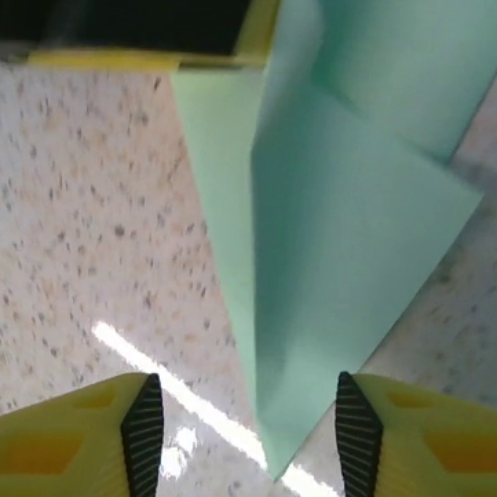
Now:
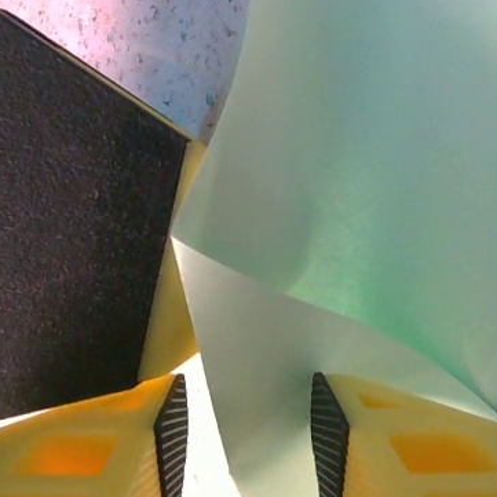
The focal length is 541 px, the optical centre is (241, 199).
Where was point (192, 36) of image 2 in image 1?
out of view
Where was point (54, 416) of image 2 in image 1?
on the gripper
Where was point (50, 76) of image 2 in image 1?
moved
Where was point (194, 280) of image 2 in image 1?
moved
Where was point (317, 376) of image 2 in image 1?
on the gripper
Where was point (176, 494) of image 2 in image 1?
on the gripper
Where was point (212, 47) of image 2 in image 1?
out of view
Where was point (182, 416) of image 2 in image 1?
on the gripper
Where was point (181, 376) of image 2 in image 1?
on the gripper
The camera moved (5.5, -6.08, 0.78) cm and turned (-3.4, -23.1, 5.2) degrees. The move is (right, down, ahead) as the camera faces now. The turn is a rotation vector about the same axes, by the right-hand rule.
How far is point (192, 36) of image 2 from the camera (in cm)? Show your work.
In image 1: out of view, so can't triangulate
Depth by eye ≈ 15.8 cm
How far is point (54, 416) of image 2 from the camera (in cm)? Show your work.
In image 1: it moves with the camera, so can't triangulate
Depth by eye ≈ 7.3 cm
